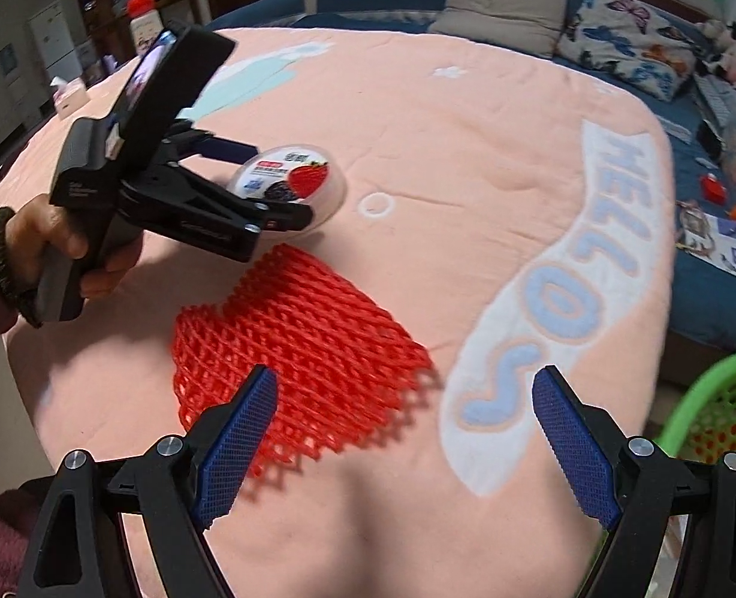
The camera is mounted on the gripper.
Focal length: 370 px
[request] depth of the spot at (160,133)
[reply] About 0.151 m
[request] depth of the spot at (302,194)
[reply] About 0.247 m
[request] depth of the spot at (695,99)
[reply] About 0.935 m
[request] depth of the spot at (419,566)
[reply] About 0.134 m
